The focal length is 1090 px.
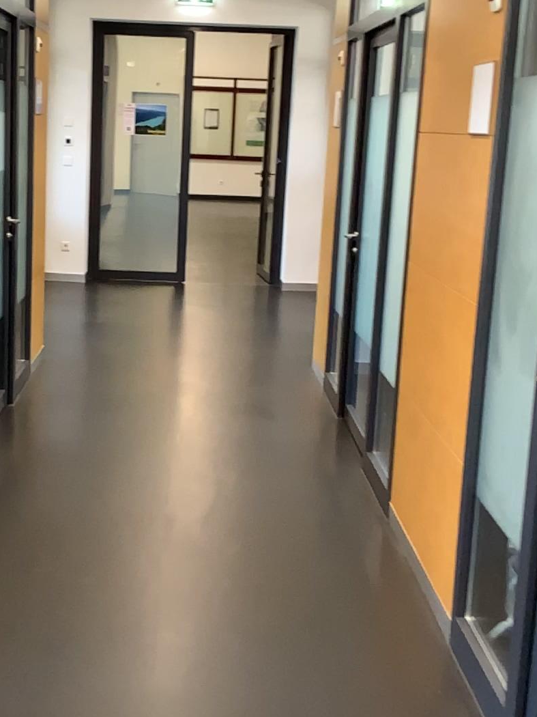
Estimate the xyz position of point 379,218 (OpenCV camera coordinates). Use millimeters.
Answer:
(500, -632, 4922)

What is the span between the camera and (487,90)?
3.45 m

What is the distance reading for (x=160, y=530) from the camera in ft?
13.7

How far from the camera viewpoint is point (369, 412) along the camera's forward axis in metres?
5.06

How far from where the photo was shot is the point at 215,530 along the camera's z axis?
13.8 ft

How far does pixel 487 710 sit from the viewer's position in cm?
306

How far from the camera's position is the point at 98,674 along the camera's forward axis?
3127 mm

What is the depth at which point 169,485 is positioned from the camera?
467 cm

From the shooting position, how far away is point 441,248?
3695 mm

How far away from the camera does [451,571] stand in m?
3.53
